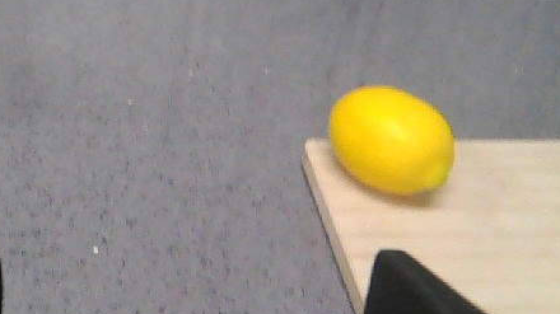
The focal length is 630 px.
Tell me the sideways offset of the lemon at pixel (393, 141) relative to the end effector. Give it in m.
Looks like 0.129 meters to the right.
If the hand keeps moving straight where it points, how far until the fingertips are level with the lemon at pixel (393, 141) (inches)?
Still 10.0 inches.
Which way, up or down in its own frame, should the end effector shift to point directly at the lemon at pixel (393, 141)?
Shift down.
